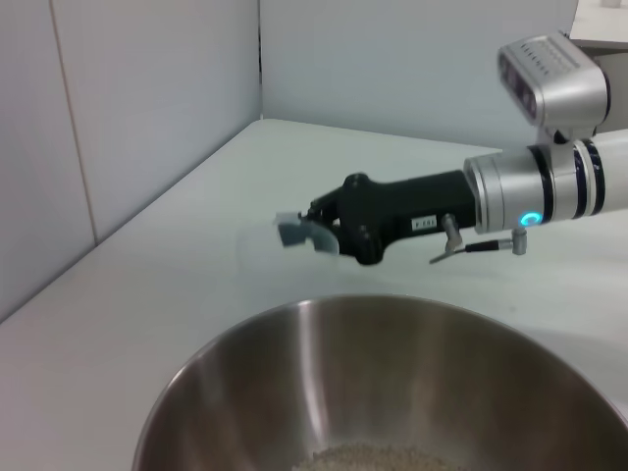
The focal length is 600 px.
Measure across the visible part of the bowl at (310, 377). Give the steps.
Physical span ≈ 20.0 cm
Edge pixels: (170, 383), (589, 383)
Span in the image = 589 − 170 = 419 px
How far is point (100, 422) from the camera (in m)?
0.385
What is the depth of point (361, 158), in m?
0.740
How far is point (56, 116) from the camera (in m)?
0.484
